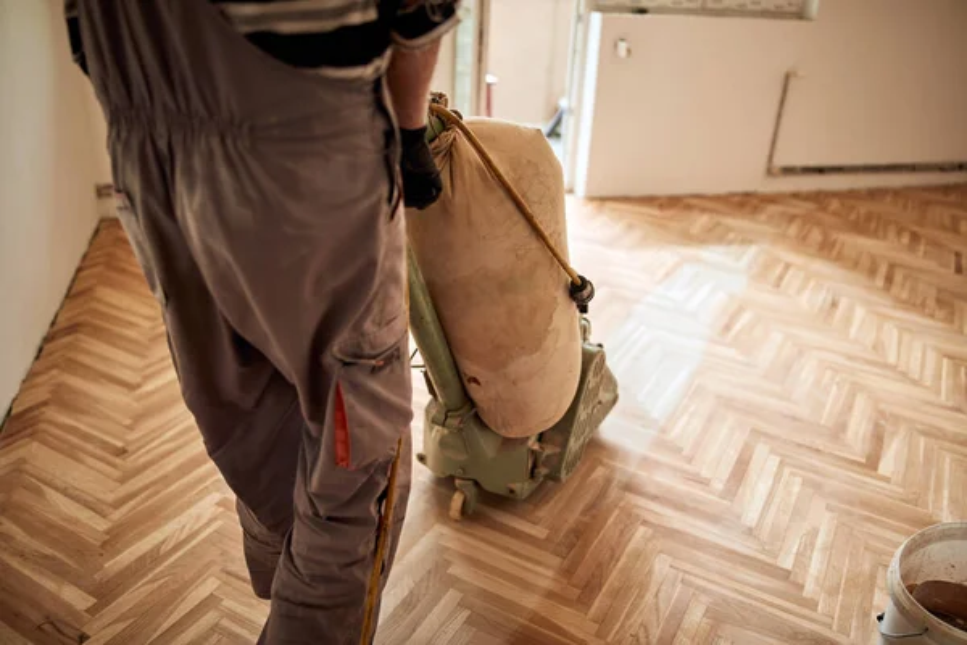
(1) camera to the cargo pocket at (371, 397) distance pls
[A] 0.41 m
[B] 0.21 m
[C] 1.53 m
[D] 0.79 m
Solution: [C]
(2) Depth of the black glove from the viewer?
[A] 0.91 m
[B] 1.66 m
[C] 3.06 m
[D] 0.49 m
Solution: [B]
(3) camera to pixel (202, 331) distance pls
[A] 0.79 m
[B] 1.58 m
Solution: [B]
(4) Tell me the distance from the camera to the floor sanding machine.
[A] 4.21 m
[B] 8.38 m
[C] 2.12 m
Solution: [C]
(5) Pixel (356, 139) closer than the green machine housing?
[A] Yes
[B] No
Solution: [A]
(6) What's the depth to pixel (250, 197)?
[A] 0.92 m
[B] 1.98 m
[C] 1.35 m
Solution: [C]
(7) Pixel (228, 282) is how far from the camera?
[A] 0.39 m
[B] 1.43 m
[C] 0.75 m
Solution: [B]
